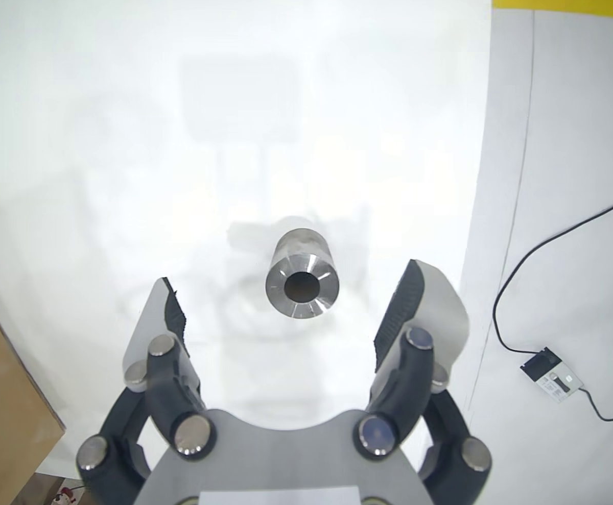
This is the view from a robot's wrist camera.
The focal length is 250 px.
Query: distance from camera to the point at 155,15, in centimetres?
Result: About 11.7 centimetres.
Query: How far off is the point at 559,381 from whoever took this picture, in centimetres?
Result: That's 94.4 centimetres.
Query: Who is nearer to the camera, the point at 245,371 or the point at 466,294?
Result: The point at 245,371, it seems.
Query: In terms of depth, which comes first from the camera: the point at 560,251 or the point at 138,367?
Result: The point at 138,367, by the look of it.
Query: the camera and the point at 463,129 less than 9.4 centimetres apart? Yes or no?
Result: No.
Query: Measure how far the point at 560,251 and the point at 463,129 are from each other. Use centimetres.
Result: That's roughly 102.2 centimetres.
